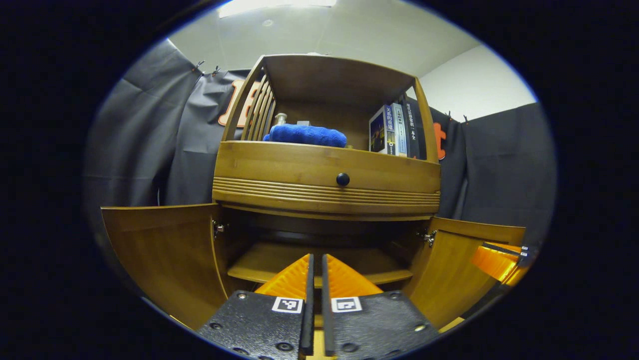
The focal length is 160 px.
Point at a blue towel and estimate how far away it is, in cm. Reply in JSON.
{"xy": [287, 133], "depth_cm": 33.2}
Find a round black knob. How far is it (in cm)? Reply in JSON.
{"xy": [342, 178], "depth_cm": 29.6}
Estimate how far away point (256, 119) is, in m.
0.507
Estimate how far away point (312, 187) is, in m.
0.307
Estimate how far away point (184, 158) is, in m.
0.497
